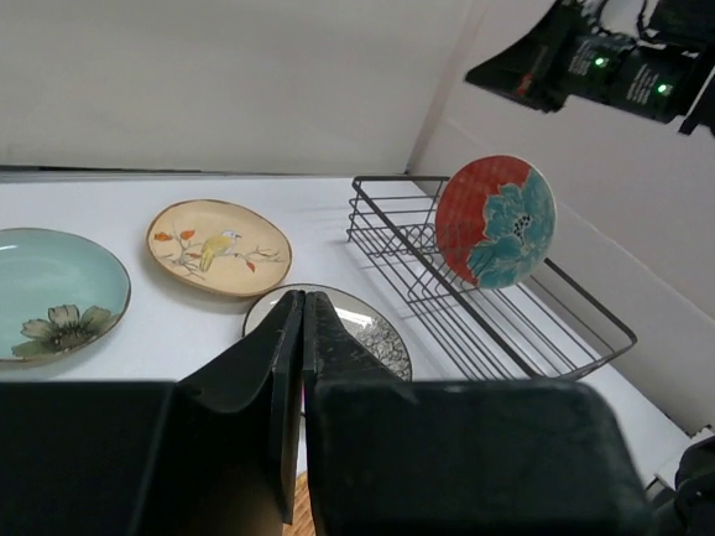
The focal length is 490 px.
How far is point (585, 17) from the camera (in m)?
0.440
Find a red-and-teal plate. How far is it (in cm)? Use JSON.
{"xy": [496, 208], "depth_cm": 77.2}
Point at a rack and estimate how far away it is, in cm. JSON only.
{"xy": [535, 328], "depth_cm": 80.1}
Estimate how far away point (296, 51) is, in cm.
80.5
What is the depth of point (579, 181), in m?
0.857
